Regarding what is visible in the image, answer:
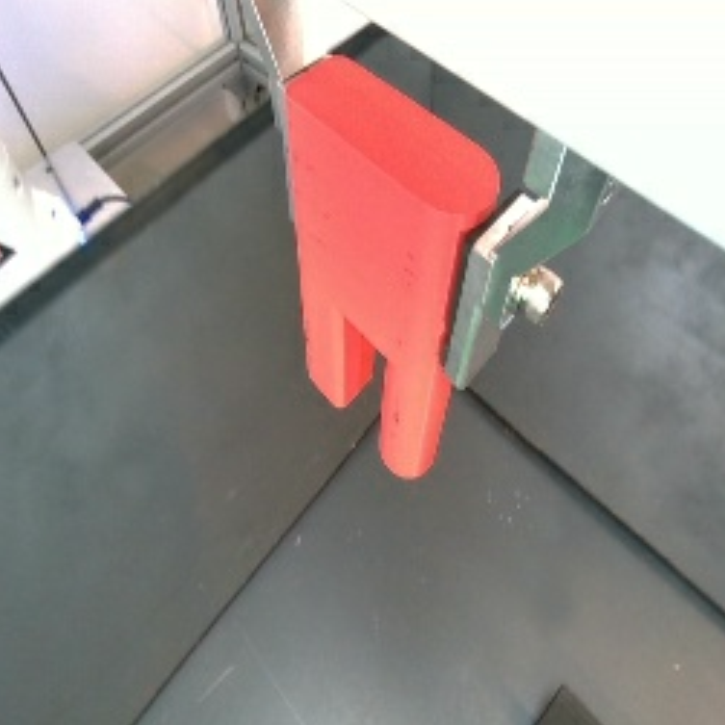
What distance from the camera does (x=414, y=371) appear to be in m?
0.15

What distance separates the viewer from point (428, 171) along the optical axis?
11.7 cm

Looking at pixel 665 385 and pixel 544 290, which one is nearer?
pixel 544 290

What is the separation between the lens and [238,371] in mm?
352

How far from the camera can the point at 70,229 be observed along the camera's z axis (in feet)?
1.49

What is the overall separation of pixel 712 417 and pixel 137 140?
77.0 centimetres

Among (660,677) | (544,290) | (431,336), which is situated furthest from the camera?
(660,677)

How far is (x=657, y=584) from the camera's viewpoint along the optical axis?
35.2 cm

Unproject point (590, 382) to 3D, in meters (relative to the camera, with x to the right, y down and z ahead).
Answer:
(0.188, 0.013, 0.374)

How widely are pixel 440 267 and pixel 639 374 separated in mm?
309

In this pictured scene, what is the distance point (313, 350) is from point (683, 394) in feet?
0.99

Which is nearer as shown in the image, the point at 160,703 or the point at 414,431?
the point at 414,431

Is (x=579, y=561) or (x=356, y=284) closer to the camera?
(x=356, y=284)

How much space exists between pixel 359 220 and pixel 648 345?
314 mm

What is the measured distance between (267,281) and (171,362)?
0.285 ft

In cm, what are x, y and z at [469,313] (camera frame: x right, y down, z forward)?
(2.8, -1.0, 12.0)

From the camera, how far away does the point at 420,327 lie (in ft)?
0.44

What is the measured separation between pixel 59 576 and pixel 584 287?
0.42 m

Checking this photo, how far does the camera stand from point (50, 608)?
292 millimetres

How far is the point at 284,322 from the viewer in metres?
0.37

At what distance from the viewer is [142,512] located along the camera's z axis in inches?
12.57

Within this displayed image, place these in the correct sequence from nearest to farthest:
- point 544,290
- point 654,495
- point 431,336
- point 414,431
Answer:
1. point 544,290
2. point 431,336
3. point 414,431
4. point 654,495

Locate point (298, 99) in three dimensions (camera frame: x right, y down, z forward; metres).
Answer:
(-0.019, -0.058, 0.132)
